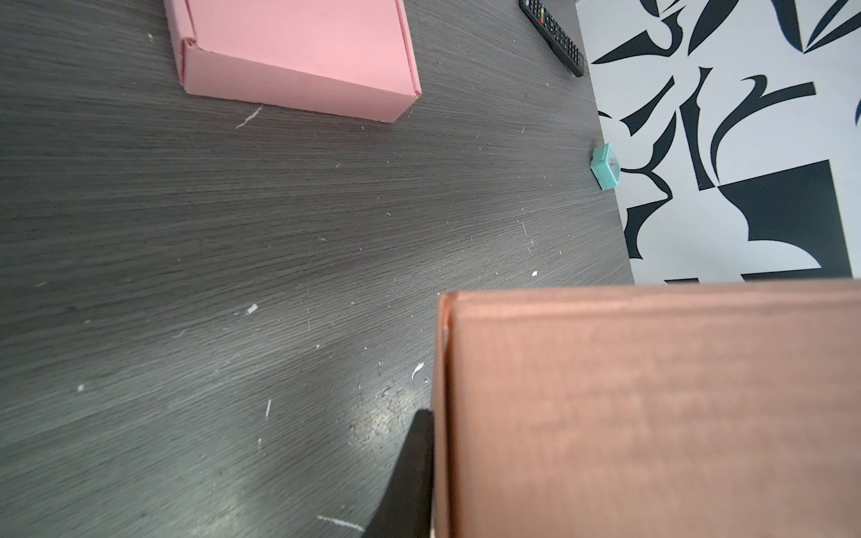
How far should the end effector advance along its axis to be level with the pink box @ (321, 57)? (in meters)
It's 0.165 m.
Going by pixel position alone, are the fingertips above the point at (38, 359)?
No.
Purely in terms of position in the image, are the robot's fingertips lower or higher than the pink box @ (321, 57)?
The robot's fingertips are lower in the image.
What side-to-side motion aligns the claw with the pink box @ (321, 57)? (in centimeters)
7.4 cm left, approximately.
